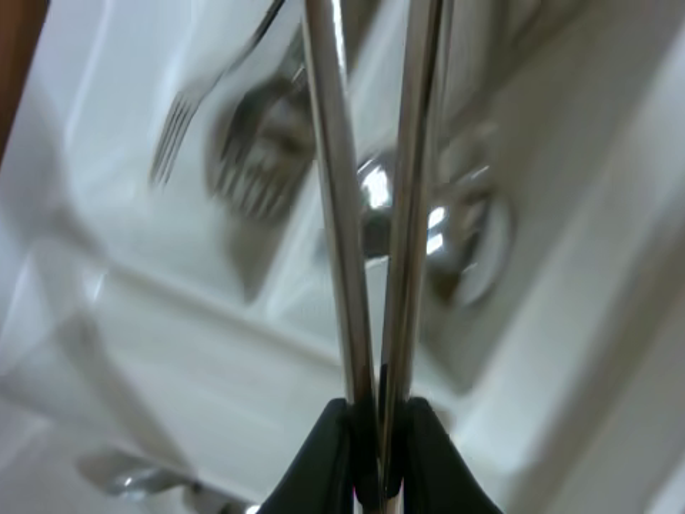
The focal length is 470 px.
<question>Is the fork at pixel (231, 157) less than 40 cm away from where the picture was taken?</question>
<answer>yes</answer>
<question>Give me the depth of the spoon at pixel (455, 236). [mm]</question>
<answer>220 mm</answer>
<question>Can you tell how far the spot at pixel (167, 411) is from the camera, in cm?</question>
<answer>26.8 cm</answer>
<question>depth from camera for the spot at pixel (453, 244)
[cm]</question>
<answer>22.1 cm</answer>
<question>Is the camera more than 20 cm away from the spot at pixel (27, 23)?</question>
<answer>yes</answer>
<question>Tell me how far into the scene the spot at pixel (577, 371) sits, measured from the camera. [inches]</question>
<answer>9.5 in</answer>
